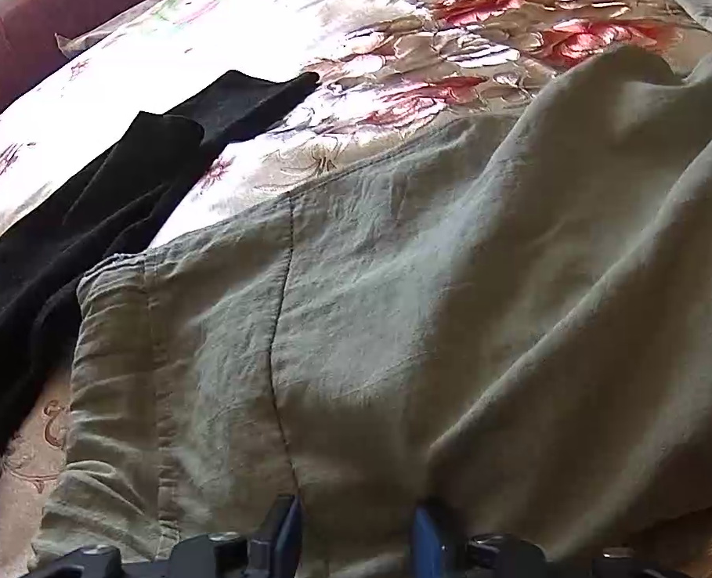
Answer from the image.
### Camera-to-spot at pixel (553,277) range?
~0.165 metres

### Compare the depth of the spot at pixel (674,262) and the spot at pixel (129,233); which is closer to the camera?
the spot at pixel (674,262)

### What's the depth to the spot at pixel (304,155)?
~0.315 metres

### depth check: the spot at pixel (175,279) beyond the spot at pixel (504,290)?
yep

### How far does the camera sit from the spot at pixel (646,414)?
~0.129 metres

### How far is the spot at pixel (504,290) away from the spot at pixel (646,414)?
~0.056 metres

